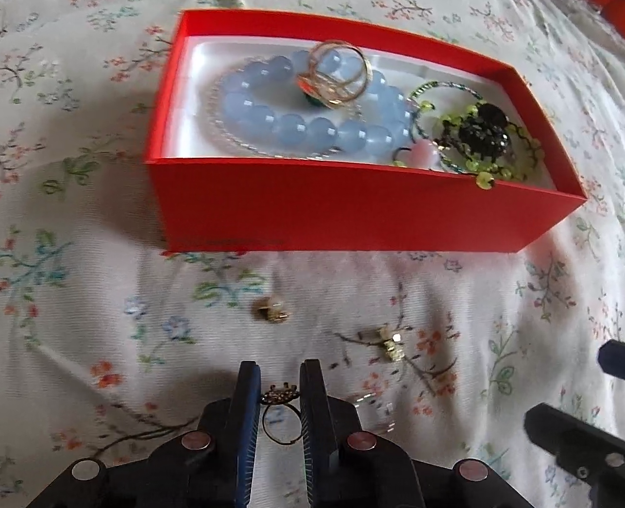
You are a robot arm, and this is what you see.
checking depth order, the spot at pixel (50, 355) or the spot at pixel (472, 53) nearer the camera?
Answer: The spot at pixel (50, 355)
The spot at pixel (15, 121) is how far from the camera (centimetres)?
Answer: 13.8 cm
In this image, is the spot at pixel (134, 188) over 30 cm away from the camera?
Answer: No
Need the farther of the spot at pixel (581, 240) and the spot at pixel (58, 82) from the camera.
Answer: The spot at pixel (581, 240)
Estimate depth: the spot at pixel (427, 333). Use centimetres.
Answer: 14.3 cm
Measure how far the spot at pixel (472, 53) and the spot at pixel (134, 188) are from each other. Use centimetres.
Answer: 18.2 cm
